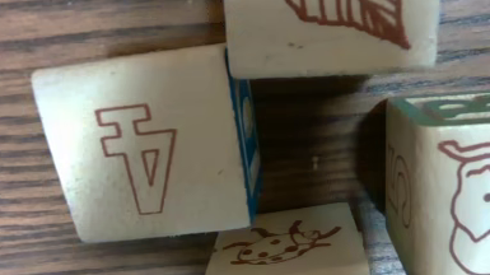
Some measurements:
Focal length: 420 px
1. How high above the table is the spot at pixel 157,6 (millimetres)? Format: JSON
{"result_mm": 0}
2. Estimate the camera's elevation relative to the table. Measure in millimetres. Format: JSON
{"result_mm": 92}
